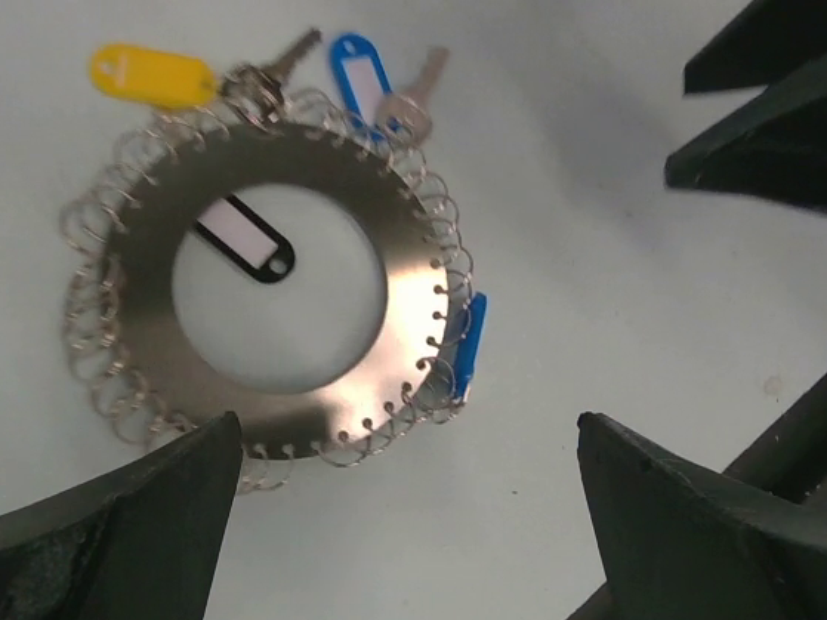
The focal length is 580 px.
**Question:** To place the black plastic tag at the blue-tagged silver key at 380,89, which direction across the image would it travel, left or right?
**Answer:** right

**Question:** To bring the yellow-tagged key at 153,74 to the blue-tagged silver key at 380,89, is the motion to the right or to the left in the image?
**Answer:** right

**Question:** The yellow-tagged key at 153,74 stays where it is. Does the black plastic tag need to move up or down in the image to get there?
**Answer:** up

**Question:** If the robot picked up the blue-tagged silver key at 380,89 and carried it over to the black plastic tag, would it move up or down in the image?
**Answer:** down

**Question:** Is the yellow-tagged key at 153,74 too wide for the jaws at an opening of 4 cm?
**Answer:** no

